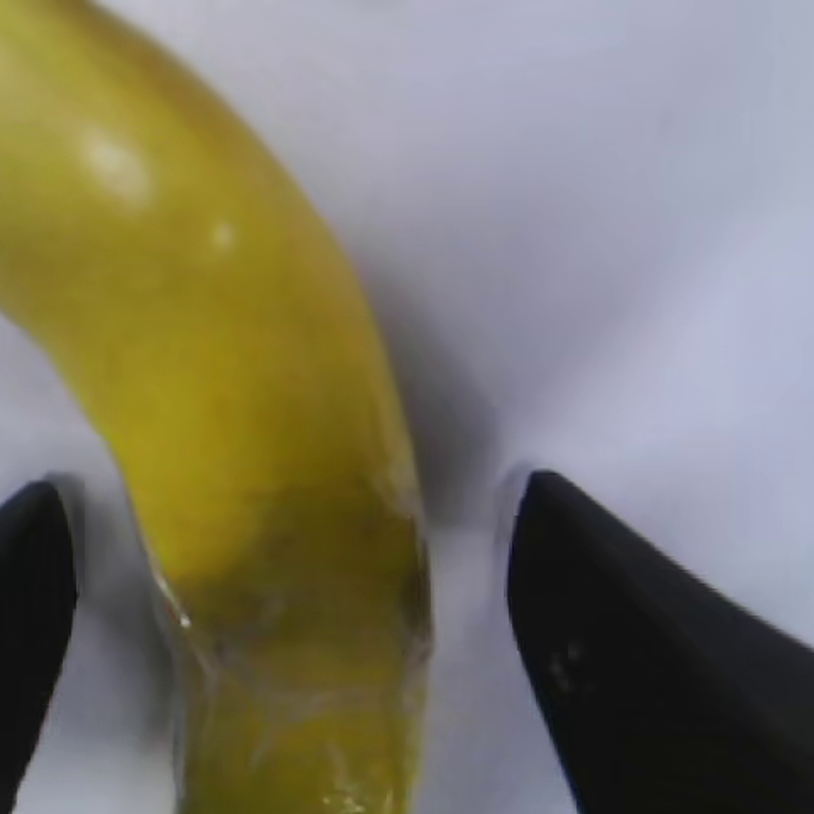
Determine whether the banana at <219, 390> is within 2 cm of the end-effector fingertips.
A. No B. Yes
A
